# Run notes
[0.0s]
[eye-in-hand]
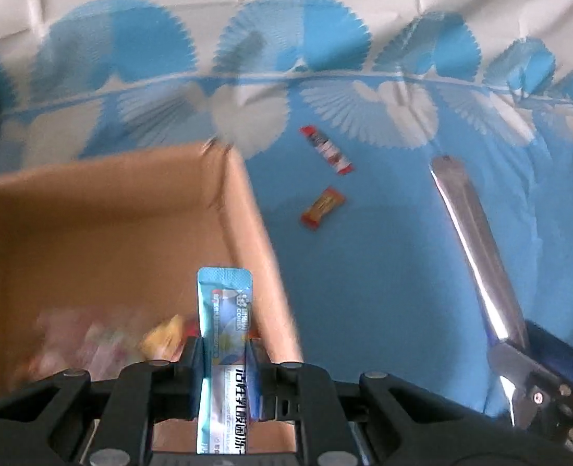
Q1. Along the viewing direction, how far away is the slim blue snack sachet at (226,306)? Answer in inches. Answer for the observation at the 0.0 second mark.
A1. 6.2

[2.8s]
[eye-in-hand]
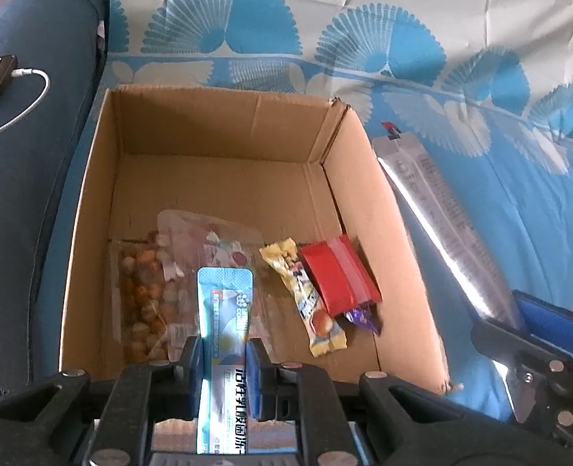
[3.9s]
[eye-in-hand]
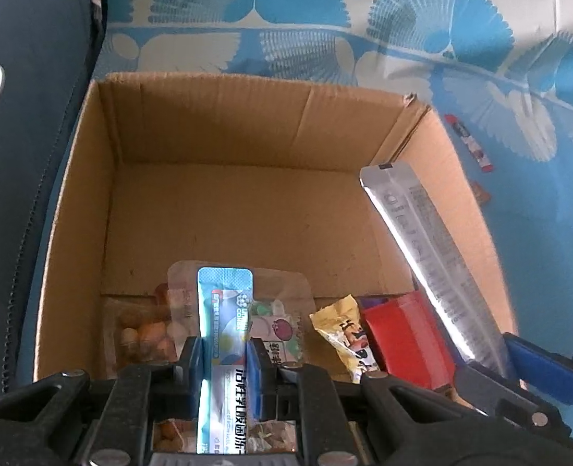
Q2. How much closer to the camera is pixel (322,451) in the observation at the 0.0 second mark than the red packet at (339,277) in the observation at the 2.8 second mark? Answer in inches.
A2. 12.6

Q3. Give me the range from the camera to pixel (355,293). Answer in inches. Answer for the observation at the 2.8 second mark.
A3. 14.8

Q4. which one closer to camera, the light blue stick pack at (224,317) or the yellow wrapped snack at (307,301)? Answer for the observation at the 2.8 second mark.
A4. light blue stick pack

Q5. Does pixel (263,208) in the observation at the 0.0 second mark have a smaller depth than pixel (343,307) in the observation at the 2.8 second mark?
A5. no

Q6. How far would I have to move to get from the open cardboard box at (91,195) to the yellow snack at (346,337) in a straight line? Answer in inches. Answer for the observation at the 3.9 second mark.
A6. 8.2

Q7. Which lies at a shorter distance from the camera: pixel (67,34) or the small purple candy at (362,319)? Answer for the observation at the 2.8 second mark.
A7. small purple candy at (362,319)

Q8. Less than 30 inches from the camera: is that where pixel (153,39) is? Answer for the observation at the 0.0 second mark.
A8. yes

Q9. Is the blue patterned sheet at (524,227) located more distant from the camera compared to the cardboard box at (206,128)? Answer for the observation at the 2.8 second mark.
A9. yes

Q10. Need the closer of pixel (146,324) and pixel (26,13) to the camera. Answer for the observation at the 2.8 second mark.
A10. pixel (146,324)

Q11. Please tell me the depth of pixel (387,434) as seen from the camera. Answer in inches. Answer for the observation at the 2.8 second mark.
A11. 2.9

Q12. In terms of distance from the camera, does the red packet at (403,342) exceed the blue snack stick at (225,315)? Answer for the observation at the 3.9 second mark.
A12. yes

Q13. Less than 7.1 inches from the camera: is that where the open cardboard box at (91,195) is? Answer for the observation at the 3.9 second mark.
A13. no

